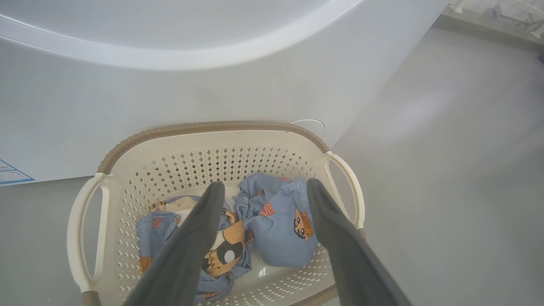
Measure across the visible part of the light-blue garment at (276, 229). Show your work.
Physical size ~ 14.5 cm
Endpoints: (266, 175), (284, 266)
Apparent size = sqrt((284 - 266)**2 + (266 - 175)**2) = 93 px
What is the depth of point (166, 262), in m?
0.064
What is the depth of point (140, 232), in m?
0.278
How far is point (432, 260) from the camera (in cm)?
41.4
